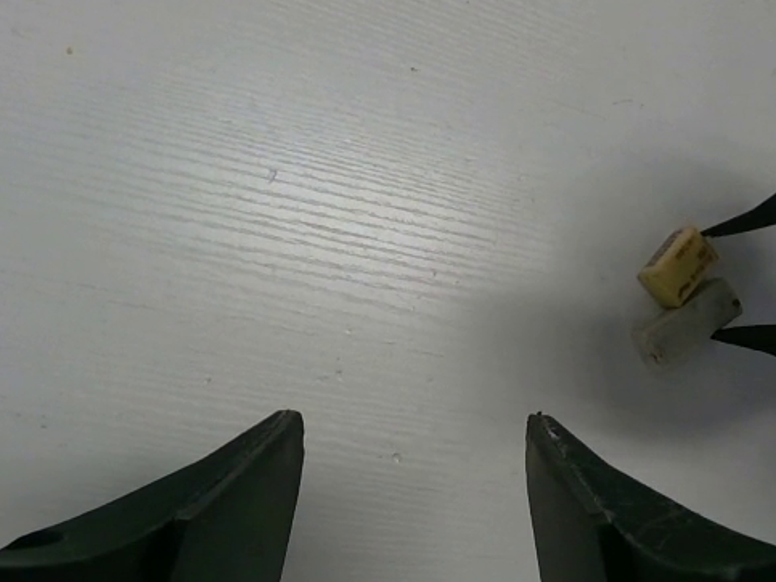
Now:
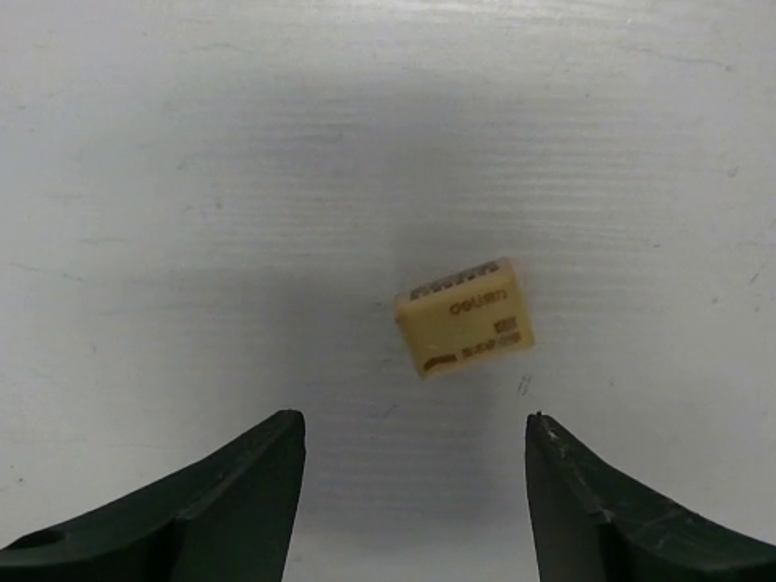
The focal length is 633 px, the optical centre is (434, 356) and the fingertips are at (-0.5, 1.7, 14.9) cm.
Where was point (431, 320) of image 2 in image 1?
[670, 268]
